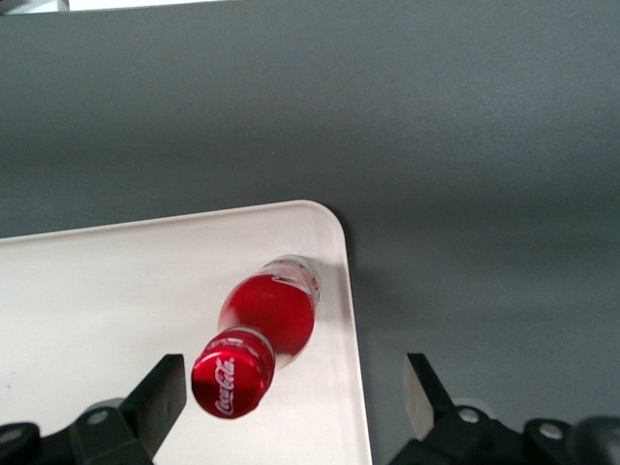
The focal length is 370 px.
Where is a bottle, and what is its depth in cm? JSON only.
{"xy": [265, 324], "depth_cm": 17.1}
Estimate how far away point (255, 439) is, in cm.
31.3
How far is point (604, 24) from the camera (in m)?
0.295
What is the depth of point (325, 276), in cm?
30.7
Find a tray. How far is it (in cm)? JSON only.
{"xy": [100, 300], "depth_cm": 31.5}
